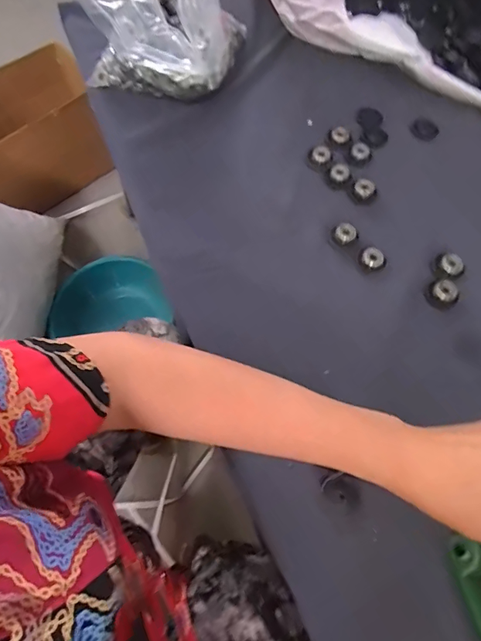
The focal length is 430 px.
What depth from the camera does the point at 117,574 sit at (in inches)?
11.04

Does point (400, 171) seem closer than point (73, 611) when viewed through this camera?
No

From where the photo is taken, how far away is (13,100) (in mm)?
989

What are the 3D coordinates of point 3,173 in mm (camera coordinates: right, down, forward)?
(-524, -325, 870)

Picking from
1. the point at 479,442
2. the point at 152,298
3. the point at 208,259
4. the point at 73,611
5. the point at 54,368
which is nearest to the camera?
the point at 73,611

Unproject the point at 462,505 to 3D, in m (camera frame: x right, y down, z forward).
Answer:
(0.141, 0.118, 0.309)

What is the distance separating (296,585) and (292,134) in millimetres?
489

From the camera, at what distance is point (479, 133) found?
56.6 centimetres

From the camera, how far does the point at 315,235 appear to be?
0.491 metres

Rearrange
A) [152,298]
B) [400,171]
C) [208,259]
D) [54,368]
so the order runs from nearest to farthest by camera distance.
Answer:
[54,368]
[208,259]
[400,171]
[152,298]

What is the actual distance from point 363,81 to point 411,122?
9.6cm

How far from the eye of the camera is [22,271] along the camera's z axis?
2.374 feet

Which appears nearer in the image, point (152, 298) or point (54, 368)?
point (54, 368)

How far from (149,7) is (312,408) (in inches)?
20.84

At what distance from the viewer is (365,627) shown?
38.1cm

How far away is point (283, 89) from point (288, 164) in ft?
0.438

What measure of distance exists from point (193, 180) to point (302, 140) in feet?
0.513

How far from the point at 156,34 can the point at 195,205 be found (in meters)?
0.236

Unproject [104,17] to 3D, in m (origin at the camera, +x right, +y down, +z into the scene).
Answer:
(-0.172, -0.381, 0.496)

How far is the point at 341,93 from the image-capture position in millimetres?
583

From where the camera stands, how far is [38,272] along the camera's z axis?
76.6 cm

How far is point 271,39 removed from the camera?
2.028 ft

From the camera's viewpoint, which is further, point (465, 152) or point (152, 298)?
point (152, 298)
